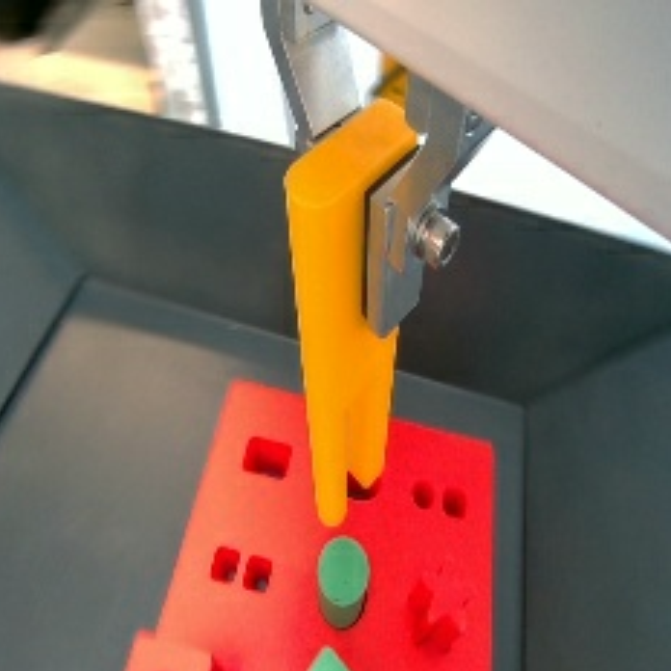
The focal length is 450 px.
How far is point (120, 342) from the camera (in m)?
0.469
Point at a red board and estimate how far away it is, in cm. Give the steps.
Position in the image: (241, 626)
Endpoints: (179, 560), (489, 565)
Size in pixels = sqrt((489 - 179)**2 + (565 - 560)**2) = 310 px
Real size ~ 23.1 cm
Depth = focal length * real size / size in pixels = 450 * 23.1 / 310 = 33.5 cm
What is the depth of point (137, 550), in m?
0.380
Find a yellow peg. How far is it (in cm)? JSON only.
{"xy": [348, 371], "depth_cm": 16.4}
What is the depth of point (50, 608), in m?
0.357
